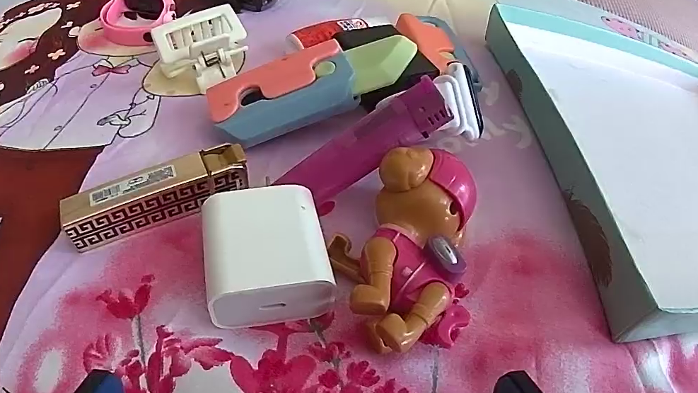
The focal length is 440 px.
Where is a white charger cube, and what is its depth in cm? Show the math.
Position in the image: (262, 237)
Edge pixels: (257, 187), (275, 321)
Size in the image = sqrt((275 - 257)^2 + (321 - 187)^2) = 135 px
Real size: about 4.7 cm
Distance from the camera = focal length * real size / size in the image = 440 * 4.7 / 135 = 15.3 cm
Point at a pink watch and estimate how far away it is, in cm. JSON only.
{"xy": [124, 10], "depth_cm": 27.7}
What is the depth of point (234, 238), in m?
0.140
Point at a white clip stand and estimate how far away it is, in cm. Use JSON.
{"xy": [203, 42], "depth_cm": 20.7}
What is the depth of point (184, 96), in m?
0.222
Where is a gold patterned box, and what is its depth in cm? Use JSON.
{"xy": [164, 192], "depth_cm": 16.1}
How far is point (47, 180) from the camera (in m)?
0.183
